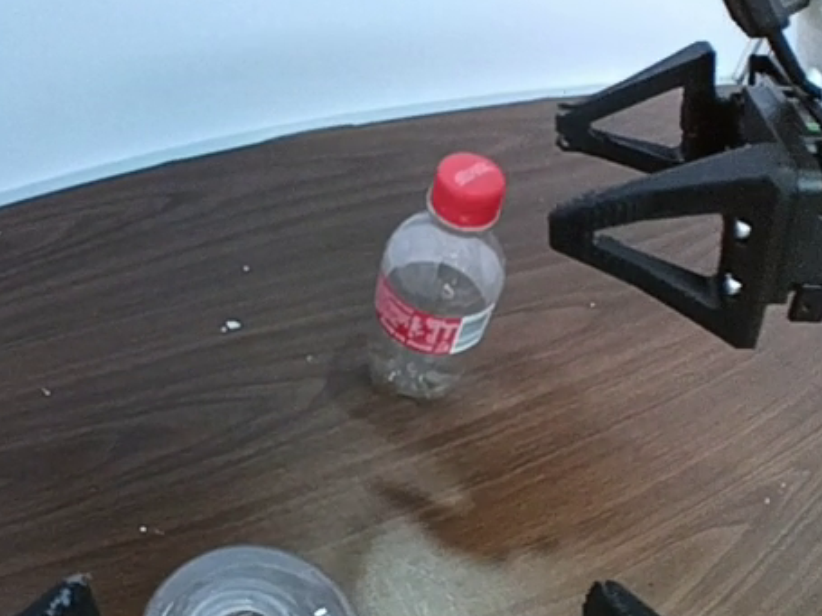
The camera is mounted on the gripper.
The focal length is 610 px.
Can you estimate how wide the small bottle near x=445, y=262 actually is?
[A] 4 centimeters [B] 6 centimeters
B

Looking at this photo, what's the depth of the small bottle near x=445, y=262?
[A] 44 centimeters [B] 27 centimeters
B

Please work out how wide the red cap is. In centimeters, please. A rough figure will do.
3 centimeters

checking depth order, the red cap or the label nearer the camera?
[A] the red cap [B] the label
A

